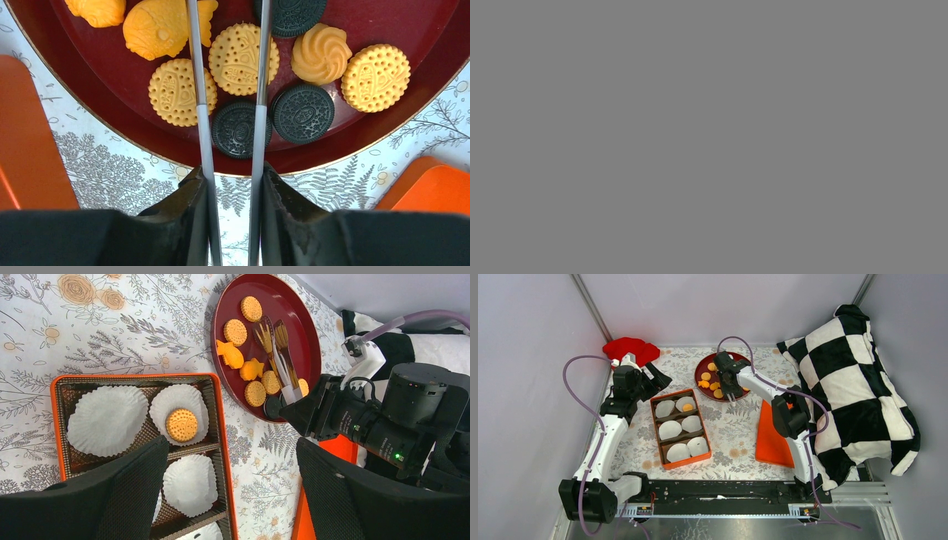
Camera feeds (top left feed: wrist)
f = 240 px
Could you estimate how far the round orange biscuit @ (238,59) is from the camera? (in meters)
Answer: 0.161 m
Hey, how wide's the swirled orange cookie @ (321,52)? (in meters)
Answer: 0.038 m
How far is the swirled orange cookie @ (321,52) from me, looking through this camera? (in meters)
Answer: 0.157 m
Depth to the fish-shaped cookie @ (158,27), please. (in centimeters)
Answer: 14.6 cm
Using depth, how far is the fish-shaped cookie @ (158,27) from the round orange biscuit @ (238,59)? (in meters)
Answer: 0.054 m
